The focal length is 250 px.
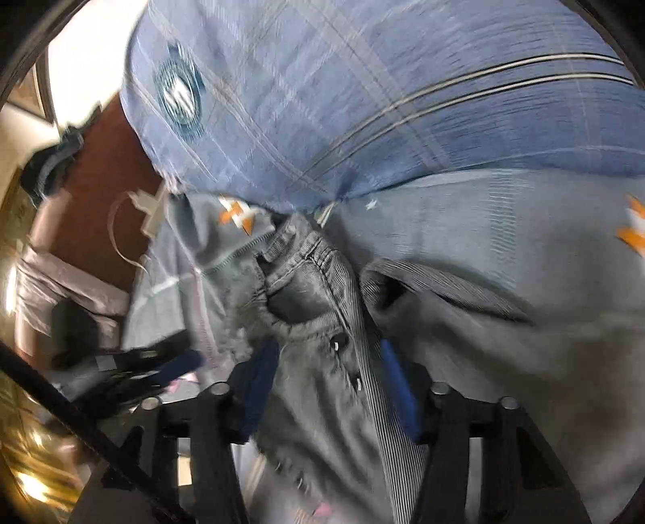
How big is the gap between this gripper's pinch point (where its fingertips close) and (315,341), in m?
0.08

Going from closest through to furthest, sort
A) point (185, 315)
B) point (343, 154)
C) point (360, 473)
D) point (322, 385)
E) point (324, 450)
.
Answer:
1. point (360, 473)
2. point (324, 450)
3. point (322, 385)
4. point (343, 154)
5. point (185, 315)

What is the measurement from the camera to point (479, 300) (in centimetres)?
12.6

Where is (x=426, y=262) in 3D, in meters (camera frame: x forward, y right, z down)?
(0.186, 0.077, -0.011)

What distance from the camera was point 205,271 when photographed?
1.135ft

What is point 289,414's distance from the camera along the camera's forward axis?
7.64 inches

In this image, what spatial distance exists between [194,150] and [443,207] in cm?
36.4

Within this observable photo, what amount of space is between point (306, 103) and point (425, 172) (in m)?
0.14

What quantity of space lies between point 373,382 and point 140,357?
0.16 m

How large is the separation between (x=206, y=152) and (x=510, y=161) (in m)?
0.39

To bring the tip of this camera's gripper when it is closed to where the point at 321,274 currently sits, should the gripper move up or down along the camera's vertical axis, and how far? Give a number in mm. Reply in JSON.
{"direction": "up", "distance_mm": 38}

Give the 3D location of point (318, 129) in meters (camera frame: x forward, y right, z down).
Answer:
(0.218, -0.010, -0.148)

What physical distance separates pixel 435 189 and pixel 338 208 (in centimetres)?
12.7

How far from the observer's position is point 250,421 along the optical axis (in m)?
0.07

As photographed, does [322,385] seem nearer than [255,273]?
Yes

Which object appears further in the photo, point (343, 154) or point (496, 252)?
point (343, 154)

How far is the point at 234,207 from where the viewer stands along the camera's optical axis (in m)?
0.37

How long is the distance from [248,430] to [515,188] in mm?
230

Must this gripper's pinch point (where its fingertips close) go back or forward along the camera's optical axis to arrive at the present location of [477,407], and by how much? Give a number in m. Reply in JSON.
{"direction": "back", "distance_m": 0.070}

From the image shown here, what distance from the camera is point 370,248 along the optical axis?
0.23 m

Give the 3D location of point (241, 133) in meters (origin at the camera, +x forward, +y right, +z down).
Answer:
(0.258, -0.108, -0.177)

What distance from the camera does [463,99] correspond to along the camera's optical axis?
0.14 m

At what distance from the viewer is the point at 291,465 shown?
6.61 inches

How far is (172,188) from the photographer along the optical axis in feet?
1.39

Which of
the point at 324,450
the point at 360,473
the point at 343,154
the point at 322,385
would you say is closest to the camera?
the point at 360,473

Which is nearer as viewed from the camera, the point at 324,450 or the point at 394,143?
the point at 324,450

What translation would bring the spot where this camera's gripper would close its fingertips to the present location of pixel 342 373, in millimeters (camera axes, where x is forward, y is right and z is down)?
(55, 10, 39)
